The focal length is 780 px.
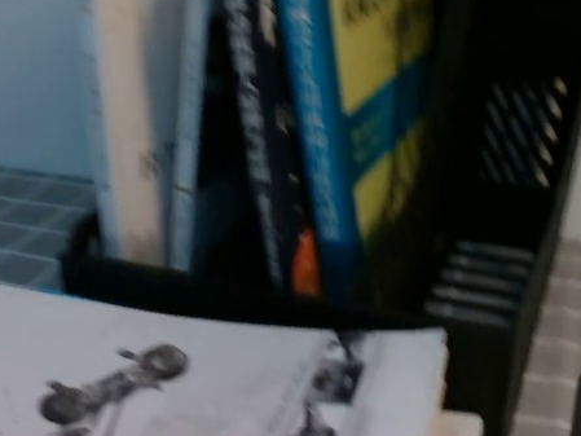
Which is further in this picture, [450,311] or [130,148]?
[450,311]

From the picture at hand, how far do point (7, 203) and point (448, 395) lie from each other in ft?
1.377

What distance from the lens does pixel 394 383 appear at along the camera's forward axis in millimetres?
327

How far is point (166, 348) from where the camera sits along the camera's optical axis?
1.193 feet

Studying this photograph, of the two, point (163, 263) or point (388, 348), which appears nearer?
point (388, 348)

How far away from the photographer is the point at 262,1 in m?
0.387

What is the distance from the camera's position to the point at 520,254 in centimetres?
60.5

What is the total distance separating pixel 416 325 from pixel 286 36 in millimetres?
158

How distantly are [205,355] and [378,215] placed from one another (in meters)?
0.168

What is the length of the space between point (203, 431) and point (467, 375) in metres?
0.130

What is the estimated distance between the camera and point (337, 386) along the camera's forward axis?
332 millimetres

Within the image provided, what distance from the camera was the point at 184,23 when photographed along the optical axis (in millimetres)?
466

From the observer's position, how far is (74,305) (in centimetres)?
39.4

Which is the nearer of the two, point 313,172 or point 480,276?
point 313,172

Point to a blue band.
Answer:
[384, 120]

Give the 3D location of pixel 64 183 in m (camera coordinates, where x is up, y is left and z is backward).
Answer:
(0.030, 0.194, -0.683)

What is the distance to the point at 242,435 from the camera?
313 millimetres

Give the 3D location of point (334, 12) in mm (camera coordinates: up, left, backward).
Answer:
(107, -23, -407)
